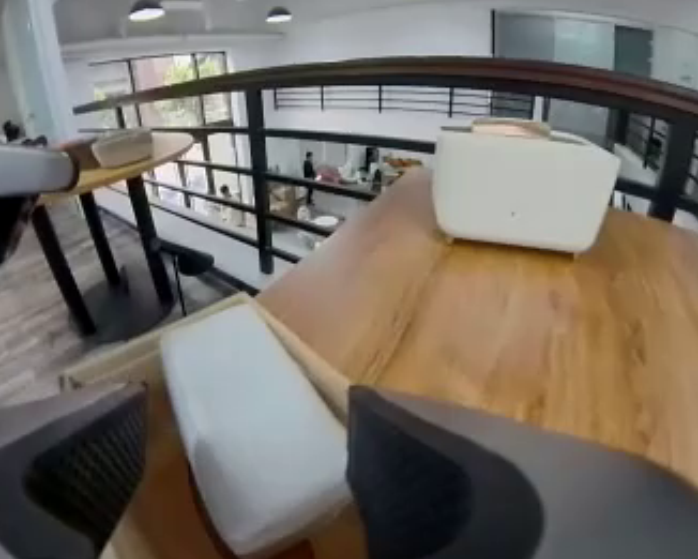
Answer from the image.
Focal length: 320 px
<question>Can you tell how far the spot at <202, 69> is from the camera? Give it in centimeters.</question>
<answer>approximately 519 cm</answer>
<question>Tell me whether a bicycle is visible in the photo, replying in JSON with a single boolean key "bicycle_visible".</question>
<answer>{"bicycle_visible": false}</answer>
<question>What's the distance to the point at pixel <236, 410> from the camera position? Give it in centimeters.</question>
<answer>approximately 13 cm</answer>
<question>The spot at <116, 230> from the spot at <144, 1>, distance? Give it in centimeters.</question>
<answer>approximately 367 cm</answer>
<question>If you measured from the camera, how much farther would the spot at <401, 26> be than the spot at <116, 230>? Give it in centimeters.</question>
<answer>approximately 307 cm</answer>
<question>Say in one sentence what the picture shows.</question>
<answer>A gripper is positioned around a white block-like object in a box, near a wooden table with a white toaster on it, on an upper floor overlooking a room below.</answer>
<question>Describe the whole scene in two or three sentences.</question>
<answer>Two dark gripper jaws reach in from the bottom of the view, on either side of a white, block-like object in an open box. Beyond them, a white toaster stands on a wooden table beside a black railing, and another table with a rounded top is on the left. Past the railing is a bright lower floor with people and large windows.</answer>
